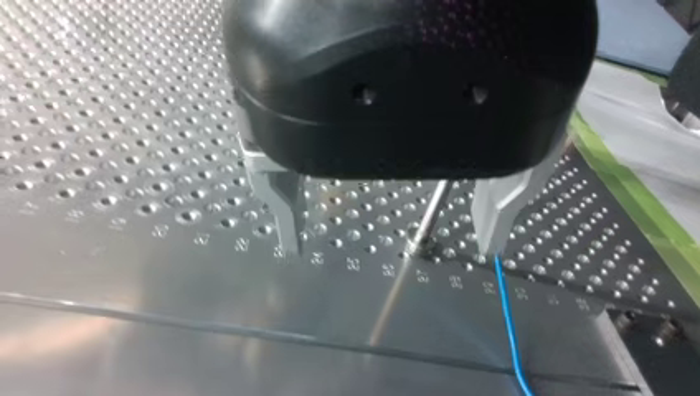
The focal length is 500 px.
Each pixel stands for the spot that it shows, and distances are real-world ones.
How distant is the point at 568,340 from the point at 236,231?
7.33 inches

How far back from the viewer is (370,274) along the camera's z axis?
268 mm

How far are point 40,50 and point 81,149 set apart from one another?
0.133 metres

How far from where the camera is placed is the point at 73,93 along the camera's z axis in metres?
0.328

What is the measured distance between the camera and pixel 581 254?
34.0cm

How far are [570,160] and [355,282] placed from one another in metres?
0.295

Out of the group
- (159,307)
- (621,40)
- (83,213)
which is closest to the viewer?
(159,307)

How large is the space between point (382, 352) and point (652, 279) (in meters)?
0.220

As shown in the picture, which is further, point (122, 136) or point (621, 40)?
point (621, 40)

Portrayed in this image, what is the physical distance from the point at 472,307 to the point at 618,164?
310 mm

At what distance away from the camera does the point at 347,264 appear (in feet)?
0.883

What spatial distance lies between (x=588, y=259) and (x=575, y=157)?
0.549 feet

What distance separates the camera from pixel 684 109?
823 millimetres

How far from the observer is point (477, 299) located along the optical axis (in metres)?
0.276

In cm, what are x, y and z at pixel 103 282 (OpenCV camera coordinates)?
(-10.9, 3.0, 21.8)

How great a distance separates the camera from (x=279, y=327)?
22.5 cm

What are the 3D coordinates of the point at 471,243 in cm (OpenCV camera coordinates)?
(7.3, 1.9, 31.6)

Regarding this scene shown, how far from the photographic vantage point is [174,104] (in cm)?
35.2

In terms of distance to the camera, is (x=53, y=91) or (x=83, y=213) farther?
(x=53, y=91)

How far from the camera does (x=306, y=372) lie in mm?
210

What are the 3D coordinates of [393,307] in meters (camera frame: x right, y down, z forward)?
(0.019, 0.047, 0.253)

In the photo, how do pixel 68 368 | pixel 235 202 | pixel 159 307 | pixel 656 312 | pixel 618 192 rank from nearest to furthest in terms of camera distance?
pixel 68 368
pixel 159 307
pixel 235 202
pixel 656 312
pixel 618 192
